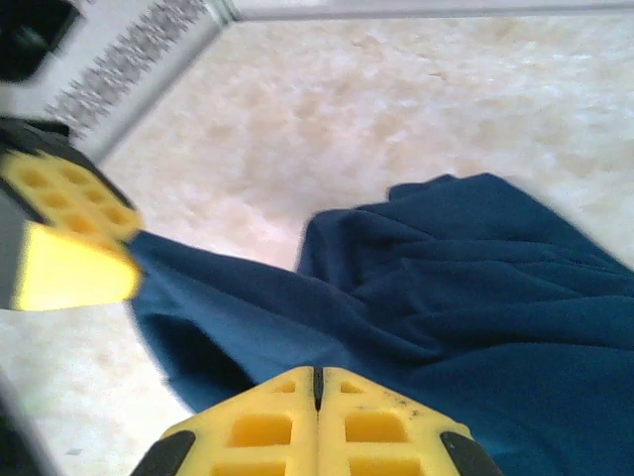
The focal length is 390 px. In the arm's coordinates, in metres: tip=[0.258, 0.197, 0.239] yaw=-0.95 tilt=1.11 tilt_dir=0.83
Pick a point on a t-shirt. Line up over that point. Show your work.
T-shirt: at (475, 297)
Where the gripper would land: (444, 472)
Gap right in the image ≈ 0.047 m
Gap up in the image ≈ 0.108 m
Image right, in the arm's axes = (cos(yaw), sin(yaw)) = (cos(-0.95), sin(-0.95)) = (0.582, -0.813)
Image up, in the arm's axes = (-sin(yaw), cos(yaw)) = (0.813, 0.582)
Move = gap right · image right + gap up · image up = 0.047 · (0.582, -0.813) + 0.108 · (0.813, 0.582) = (0.115, 0.025) m
Goal = tip + move = (0.258, 0.197) + (0.115, 0.025) = (0.373, 0.222) m
Distance to move = √(0.115² + 0.025²) = 0.118 m
Lined up to begin with (within 0.02 m)? 0.118 ≥ 0.02, so no
